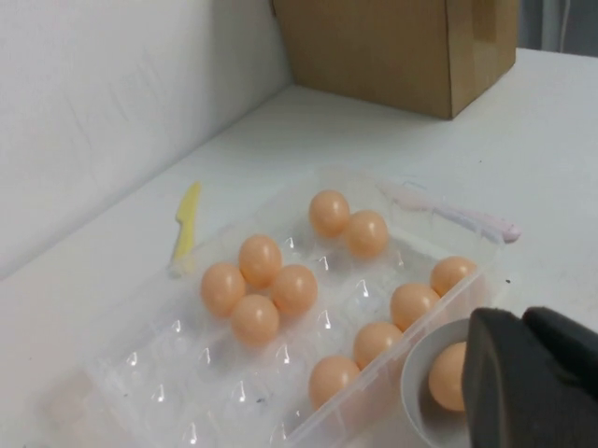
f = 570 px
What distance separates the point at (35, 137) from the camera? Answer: 67.2 centimeters
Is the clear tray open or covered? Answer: Open
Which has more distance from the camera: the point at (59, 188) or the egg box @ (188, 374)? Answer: the point at (59, 188)
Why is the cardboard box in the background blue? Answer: It isn't blue; it's brown.
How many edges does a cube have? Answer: Twelve edges
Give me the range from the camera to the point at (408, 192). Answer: 54.1 centimeters
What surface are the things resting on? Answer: They are on a plain white surface.
